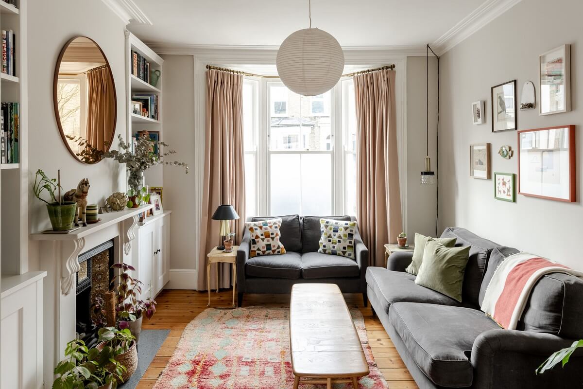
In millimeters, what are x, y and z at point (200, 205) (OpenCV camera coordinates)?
(-1038, 125, 4578)

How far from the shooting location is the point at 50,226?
2344 mm

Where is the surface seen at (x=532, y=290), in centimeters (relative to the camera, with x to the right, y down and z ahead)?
(137, 54, 227)

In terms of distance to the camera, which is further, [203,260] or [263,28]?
[203,260]

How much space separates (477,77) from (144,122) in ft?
11.2

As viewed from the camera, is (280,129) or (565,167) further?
(280,129)

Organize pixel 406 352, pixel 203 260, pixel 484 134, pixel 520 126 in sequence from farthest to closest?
pixel 203 260 → pixel 484 134 → pixel 520 126 → pixel 406 352

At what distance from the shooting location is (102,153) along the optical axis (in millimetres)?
2926

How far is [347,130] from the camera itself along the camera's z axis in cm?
494

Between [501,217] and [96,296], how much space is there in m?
3.26

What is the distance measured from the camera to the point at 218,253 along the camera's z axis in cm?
421

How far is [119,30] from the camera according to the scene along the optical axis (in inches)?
131

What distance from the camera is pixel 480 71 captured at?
3.64 m

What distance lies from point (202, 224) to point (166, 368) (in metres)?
1.94

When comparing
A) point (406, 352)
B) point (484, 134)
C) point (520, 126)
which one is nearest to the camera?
point (406, 352)

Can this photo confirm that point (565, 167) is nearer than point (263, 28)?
Yes

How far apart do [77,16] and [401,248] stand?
3.48 metres

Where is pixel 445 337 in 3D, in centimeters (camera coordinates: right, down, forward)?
(88, 82, 229)

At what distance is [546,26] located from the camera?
106 inches

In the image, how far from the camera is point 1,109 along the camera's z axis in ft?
6.36

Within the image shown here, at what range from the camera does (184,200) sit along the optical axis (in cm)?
459

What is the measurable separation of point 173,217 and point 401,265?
101 inches

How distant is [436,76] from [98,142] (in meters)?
3.63
